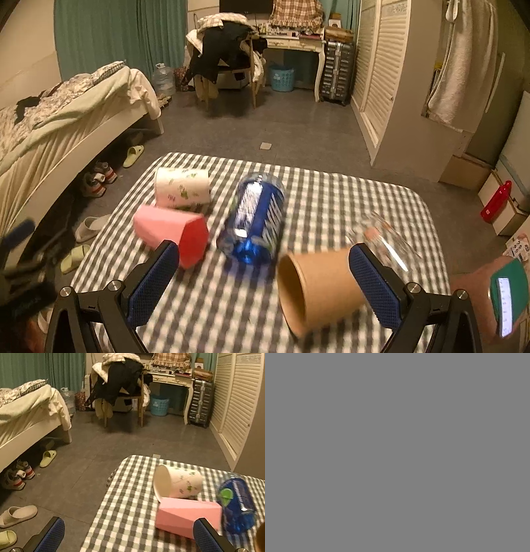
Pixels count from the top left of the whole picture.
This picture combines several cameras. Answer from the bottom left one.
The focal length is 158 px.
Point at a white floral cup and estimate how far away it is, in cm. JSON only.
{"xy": [178, 481], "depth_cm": 26.1}
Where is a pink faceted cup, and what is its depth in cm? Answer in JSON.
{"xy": [185, 519], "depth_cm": 20.8}
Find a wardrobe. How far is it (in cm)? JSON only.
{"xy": [236, 388], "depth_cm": 122.2}
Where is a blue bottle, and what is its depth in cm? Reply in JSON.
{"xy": [238, 505], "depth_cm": 21.7}
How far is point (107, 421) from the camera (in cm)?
191.4
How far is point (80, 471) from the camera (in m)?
1.193
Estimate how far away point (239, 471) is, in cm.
118.5
